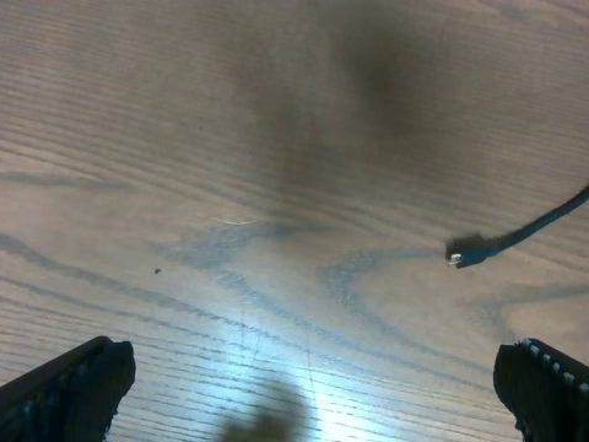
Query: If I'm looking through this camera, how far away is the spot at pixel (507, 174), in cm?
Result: About 27.9 centimeters.
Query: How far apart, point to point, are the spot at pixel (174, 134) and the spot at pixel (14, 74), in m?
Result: It's about 0.124 meters.
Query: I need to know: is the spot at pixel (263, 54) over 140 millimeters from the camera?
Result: yes
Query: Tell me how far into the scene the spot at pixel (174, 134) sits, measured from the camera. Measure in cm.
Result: 28.8 centimeters from the camera.
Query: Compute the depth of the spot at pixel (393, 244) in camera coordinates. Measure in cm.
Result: 27.8 centimeters or so.
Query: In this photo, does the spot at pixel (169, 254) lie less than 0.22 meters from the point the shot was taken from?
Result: no
